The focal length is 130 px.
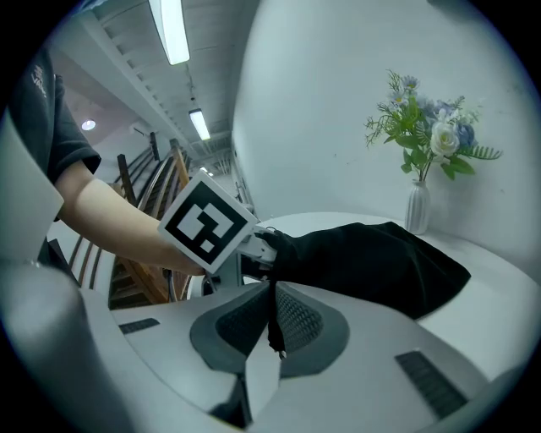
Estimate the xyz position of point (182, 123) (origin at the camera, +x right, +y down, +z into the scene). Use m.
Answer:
(-1.917, -2.021, 2.021)

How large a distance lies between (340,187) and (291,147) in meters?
0.425

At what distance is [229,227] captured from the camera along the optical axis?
10.5 cm

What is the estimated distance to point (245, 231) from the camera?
0.108 m

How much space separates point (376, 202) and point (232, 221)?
0.449 metres

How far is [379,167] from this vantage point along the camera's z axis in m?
0.304

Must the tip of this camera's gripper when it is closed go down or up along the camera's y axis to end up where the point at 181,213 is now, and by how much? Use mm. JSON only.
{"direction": "up", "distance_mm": 57}

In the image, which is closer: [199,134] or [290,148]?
[290,148]

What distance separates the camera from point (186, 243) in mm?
97

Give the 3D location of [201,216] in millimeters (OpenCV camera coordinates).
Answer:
(-58, -2, 98)

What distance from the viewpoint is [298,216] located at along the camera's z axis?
1.798 feet

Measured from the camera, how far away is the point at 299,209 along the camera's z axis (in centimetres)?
91.2

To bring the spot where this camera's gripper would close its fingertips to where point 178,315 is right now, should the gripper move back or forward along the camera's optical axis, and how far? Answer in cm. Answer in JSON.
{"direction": "back", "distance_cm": 6.1}

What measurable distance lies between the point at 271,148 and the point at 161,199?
141.8 centimetres

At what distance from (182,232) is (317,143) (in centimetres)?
61.0

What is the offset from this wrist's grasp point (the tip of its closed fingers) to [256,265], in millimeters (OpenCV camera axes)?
(-11, 1, 31)

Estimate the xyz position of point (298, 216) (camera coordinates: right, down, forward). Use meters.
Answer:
(0.117, -0.008, 0.559)

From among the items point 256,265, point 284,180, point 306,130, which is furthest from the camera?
point 284,180

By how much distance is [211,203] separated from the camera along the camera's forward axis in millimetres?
99

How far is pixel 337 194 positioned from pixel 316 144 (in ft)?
0.809

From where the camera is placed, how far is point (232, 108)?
189.2 cm

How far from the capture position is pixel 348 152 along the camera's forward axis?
38.7cm

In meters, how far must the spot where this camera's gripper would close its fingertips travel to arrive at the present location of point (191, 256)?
0.067

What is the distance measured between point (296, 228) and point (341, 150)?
33.9 cm

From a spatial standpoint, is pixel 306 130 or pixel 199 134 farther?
pixel 199 134

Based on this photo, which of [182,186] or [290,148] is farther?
[182,186]

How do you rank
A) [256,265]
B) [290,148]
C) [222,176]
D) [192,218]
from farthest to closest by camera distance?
[222,176], [290,148], [256,265], [192,218]
